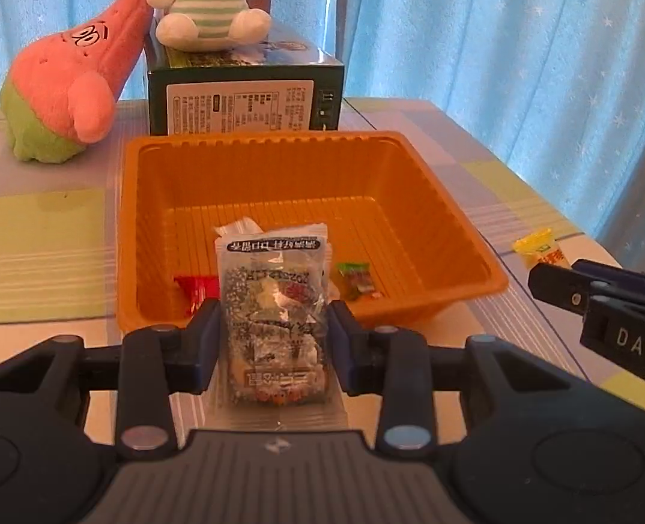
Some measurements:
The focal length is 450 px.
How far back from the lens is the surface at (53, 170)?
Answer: Estimated at 17.2 in.
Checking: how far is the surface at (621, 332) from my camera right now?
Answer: Approximately 5.2 in.
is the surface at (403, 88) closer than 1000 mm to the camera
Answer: Yes.
